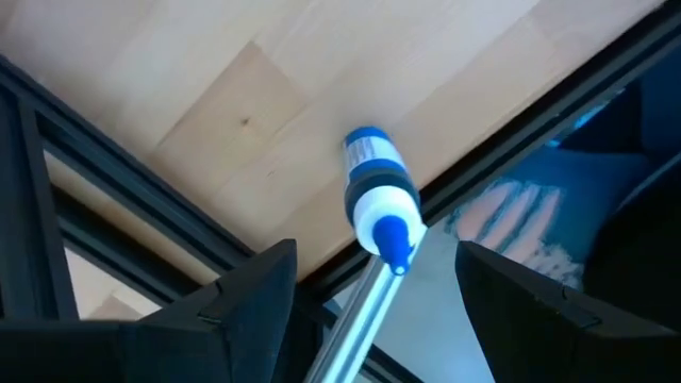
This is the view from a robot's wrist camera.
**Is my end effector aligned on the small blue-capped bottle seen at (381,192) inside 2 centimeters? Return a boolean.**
true

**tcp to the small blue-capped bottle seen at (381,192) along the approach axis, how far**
That'd be 3.9 centimeters.

